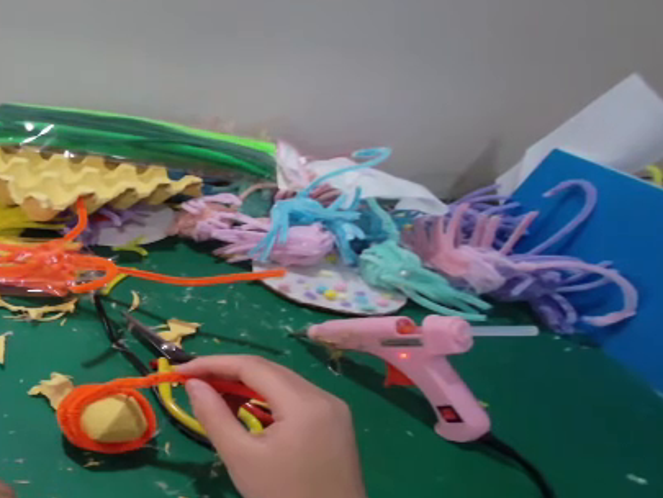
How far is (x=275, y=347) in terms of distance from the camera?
0.439 metres

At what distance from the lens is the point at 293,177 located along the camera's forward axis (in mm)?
618

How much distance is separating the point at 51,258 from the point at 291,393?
0.242m

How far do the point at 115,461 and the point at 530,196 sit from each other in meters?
0.588

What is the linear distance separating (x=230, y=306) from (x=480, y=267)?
22.6 cm

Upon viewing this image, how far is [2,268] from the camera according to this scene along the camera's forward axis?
1.199 ft

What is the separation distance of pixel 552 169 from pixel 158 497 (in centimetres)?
59.0

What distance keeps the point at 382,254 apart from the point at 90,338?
0.985 ft

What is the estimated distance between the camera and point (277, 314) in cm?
48.7

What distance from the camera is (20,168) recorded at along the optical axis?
0.444m

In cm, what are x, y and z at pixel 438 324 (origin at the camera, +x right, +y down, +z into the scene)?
(6.1, 6.3, 39.0)

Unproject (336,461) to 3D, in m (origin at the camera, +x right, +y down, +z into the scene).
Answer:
(0.006, 0.117, 0.233)

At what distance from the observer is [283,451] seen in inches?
8.99

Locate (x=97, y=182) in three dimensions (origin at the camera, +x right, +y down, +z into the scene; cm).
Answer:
(-20.2, -9.1, 47.3)

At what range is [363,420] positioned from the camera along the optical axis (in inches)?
15.52

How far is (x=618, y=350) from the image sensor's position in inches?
23.77

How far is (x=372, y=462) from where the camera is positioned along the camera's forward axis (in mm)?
362
